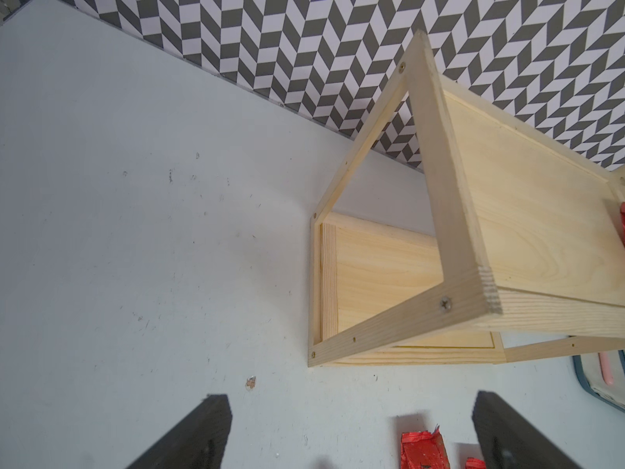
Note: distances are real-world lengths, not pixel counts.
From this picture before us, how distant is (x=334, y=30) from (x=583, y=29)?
0.317 metres

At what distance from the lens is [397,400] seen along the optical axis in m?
0.299

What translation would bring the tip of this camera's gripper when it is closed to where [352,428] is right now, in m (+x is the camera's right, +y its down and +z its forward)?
(0.033, 0.141, 0.179)

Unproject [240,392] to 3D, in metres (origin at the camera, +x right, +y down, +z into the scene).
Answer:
(-0.069, 0.144, 0.253)

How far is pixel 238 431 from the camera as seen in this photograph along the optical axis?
0.785 feet

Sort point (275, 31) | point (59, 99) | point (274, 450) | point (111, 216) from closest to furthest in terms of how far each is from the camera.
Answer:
point (274, 450), point (111, 216), point (59, 99), point (275, 31)

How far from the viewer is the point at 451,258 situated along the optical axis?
0.121 metres

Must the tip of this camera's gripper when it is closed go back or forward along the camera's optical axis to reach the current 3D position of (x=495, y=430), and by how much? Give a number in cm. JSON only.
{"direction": "back", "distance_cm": 2.6}

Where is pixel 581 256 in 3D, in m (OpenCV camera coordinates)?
(0.211, 0.015, 0.184)

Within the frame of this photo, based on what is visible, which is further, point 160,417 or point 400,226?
point 400,226

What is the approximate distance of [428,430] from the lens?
0.295 m

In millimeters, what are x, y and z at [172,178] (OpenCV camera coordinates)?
(-159, -58, 327)

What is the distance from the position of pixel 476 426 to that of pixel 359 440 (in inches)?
9.66

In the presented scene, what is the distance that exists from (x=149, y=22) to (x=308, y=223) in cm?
32.9

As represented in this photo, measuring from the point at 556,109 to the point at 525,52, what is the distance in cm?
12.3

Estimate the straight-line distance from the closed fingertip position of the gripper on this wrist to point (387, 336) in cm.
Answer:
7.2

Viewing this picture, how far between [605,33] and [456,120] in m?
0.340

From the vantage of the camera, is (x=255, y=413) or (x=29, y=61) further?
(x=29, y=61)

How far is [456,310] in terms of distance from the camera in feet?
0.367

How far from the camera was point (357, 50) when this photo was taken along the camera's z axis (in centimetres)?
37.9

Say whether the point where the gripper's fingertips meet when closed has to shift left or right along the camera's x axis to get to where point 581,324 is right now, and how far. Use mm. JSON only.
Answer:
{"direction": "right", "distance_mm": 160}

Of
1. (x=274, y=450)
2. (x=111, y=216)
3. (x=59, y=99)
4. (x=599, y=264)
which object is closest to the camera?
(x=599, y=264)

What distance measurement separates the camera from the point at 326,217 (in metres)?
0.348

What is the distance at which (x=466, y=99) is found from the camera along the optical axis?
203 millimetres

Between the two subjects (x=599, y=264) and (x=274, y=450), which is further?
(x=274, y=450)

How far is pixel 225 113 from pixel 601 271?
0.448 meters

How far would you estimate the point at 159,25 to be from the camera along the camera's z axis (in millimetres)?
394
